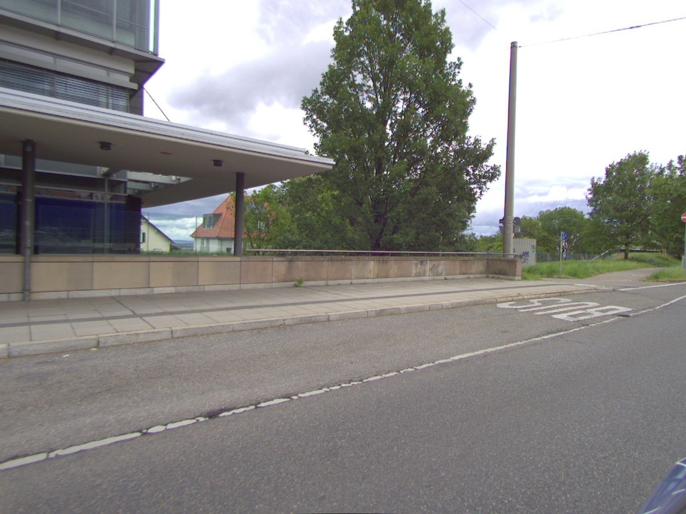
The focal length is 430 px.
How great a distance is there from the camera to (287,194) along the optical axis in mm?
21169

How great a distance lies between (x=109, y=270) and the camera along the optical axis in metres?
9.83

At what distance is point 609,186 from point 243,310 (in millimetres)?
56962

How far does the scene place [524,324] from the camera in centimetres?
878

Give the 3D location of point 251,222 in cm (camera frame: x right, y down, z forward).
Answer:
(-823, -298, 3837)

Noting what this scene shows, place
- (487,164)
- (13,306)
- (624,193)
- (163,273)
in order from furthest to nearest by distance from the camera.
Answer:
1. (624,193)
2. (487,164)
3. (163,273)
4. (13,306)

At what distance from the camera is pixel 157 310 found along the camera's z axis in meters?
8.01

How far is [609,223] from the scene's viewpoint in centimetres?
5084

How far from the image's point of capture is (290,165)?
1068 centimetres

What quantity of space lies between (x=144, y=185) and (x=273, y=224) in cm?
2044

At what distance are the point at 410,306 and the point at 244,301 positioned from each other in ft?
12.4

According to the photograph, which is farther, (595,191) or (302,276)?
(595,191)

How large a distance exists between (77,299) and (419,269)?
37.0ft

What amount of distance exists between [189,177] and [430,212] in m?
12.4

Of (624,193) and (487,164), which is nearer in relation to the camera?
(487,164)

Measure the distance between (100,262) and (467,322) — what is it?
322 inches

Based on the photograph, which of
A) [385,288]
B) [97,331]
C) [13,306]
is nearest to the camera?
[97,331]

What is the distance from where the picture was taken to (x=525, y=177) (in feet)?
68.5

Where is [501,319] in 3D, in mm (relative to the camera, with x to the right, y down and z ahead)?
(3447, 1305, 9222)

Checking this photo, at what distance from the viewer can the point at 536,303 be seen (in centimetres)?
1173

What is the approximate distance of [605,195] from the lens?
51788 mm

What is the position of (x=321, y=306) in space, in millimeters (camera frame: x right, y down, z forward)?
(-455, 1022, 9120)

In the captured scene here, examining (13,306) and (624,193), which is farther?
(624,193)
